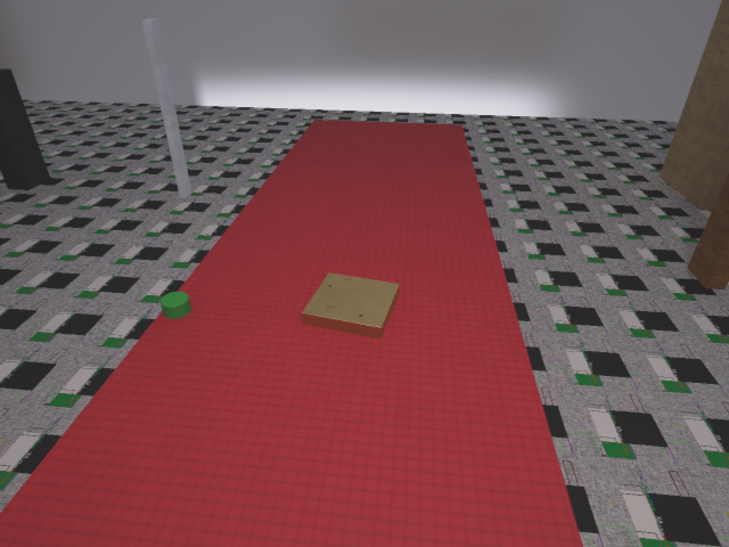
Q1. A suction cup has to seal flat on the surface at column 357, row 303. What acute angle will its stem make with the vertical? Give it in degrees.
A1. 0

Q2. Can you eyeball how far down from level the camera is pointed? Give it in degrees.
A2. 32

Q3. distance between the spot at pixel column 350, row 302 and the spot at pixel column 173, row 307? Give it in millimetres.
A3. 268

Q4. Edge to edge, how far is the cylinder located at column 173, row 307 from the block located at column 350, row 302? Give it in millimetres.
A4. 182

